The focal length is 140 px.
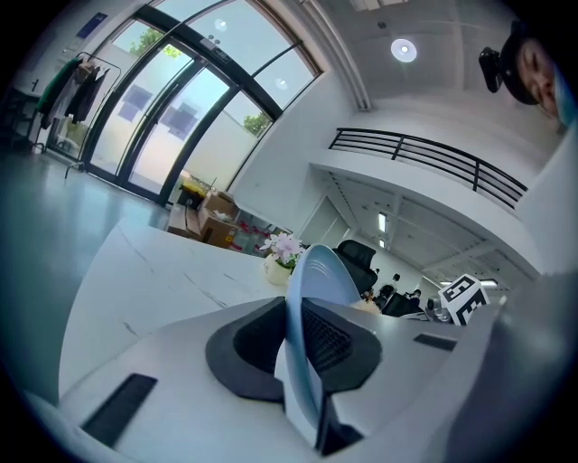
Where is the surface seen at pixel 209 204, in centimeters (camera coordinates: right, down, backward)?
(-116.6, -37.9, -179.6)

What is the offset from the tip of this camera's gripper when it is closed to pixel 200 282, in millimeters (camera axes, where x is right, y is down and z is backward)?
(-226, 74, -181)

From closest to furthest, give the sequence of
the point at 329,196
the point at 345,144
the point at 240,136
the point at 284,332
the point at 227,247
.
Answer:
the point at 284,332
the point at 227,247
the point at 240,136
the point at 345,144
the point at 329,196

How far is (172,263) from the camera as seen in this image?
10.85 inches

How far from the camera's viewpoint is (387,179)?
1.85 m

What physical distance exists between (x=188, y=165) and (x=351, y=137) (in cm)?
346.0

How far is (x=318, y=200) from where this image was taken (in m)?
3.76

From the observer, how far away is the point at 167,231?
3.828 feet

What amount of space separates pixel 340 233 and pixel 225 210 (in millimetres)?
4802

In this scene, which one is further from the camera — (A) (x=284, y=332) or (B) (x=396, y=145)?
(B) (x=396, y=145)

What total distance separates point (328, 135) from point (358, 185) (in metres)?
1.46

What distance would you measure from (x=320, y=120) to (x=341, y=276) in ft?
11.70

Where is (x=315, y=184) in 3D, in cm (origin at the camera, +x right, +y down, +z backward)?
(67.8, -121.5, -339.1)

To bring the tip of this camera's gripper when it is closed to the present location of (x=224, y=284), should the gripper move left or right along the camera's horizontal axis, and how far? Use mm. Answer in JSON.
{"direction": "left", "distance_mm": 187}

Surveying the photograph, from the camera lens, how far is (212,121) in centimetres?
171.0

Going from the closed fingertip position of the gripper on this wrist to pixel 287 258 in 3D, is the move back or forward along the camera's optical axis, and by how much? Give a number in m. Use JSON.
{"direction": "forward", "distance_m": 0.360}

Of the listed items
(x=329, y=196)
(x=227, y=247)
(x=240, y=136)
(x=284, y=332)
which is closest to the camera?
(x=284, y=332)

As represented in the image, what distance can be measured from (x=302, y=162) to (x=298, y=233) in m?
1.92

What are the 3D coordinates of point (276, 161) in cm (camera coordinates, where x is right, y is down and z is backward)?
(-24.8, -136.5, -250.0)

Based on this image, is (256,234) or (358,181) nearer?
(256,234)

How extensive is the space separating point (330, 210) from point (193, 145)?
4.04 metres

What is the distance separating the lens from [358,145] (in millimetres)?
2557

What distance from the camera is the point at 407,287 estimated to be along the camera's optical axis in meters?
4.05

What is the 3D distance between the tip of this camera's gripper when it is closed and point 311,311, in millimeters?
23

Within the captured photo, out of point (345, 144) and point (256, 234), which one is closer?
point (256, 234)

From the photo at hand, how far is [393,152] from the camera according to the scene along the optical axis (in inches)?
80.49

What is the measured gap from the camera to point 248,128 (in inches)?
84.93
